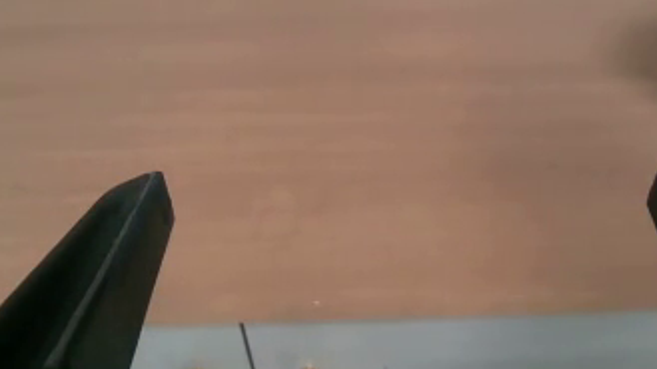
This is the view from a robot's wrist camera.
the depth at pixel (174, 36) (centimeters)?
approximately 66.4 cm
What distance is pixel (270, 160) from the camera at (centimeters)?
approximately 49.4 cm
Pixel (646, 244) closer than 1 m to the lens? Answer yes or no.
yes
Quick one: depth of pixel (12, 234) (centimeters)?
approximately 44.6 cm
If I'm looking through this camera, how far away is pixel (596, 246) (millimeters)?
approximately 407 mm
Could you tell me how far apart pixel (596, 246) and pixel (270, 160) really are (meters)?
approximately 0.238 m
